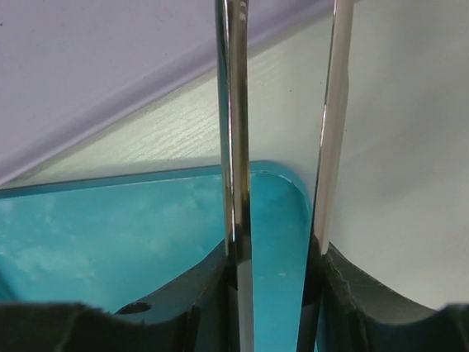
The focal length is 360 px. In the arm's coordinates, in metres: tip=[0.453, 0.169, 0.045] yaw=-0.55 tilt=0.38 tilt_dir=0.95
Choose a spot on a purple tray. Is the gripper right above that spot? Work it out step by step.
Purple tray: at (50, 66)
Spot straight below the gripper: (274, 202)
Gap right in the image ≈ -0.090 m
Gap up in the image ≈ 0.064 m
Image right, in the arm's axes = (cos(yaw), sin(yaw)) = (cos(-0.55), sin(-0.55)) = (0.853, -0.523)
Image up, in the arm's axes = (-sin(yaw), cos(yaw)) = (0.523, 0.853)
Move = gap right × image right + gap up × image up = -0.090 × (0.853, -0.523) + 0.064 × (0.523, 0.853) = (-0.043, 0.102) m
Goal = tip + move = (0.453, 0.169) + (-0.043, 0.102) = (0.410, 0.271) m
Distance to move = √((-0.043)² + 0.102²) = 0.111 m
Lined up (within 0.02 m)? 0.111 ≥ 0.02, so no
